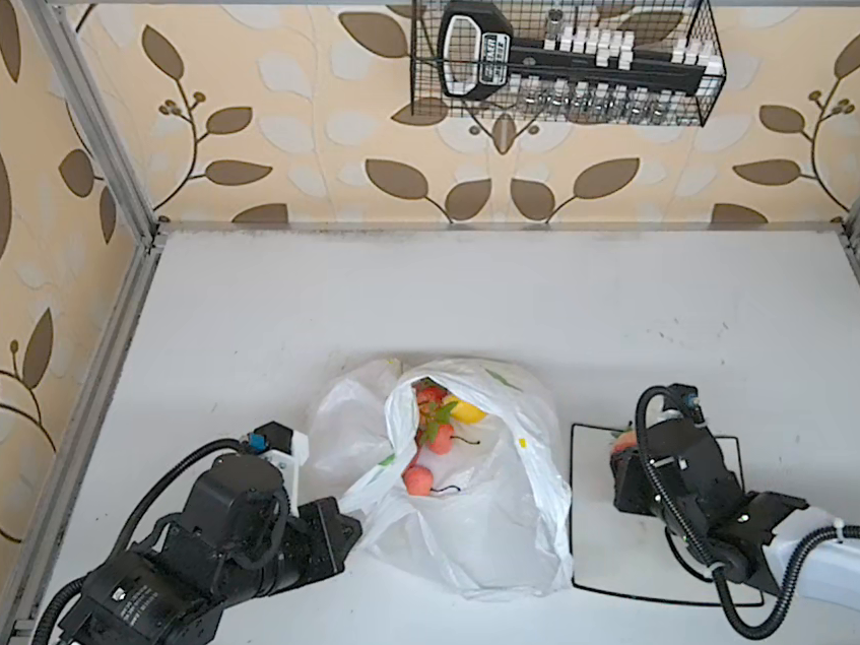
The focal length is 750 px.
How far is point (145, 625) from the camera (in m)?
0.497
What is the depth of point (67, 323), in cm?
102.2
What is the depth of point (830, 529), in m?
0.595
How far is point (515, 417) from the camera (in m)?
0.761
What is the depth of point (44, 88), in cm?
100.7
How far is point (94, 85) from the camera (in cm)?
106.7
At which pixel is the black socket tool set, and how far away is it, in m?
(567, 69), 0.859 m
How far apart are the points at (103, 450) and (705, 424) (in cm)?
76.3
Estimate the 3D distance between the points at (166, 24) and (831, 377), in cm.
103.2
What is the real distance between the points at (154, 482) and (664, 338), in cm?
71.8
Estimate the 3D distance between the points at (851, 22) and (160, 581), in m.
1.028
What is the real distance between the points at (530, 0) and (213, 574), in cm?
74.8
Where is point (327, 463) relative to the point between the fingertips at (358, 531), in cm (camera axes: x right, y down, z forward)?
-4.5, -5.0, 8.2
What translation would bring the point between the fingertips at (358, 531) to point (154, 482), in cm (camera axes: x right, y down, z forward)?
-18.3, -6.1, -5.0
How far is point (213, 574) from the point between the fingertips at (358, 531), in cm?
22.0
